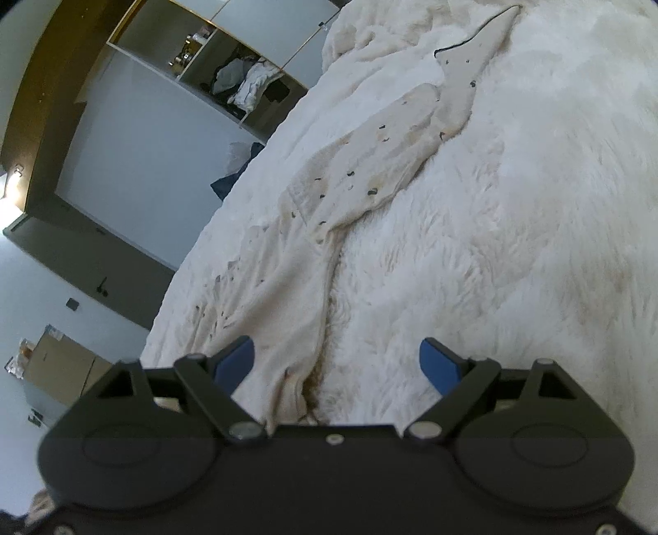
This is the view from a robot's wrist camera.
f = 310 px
From the viewpoint of this photo, pixel (354, 494) is 4 cm away.
The additional distance from the camera to pixel (158, 186), beyond pixel (257, 68), is 56 cm.
The photo places pixel (110, 186) at a depth of 213 cm.
The camera is separated from pixel (144, 50) by 154 cm.
The nearer to the camera, of pixel (143, 373) and pixel (450, 28), is pixel (143, 373).
distance from pixel (354, 494) to pixel (110, 186) is roughly 305 cm
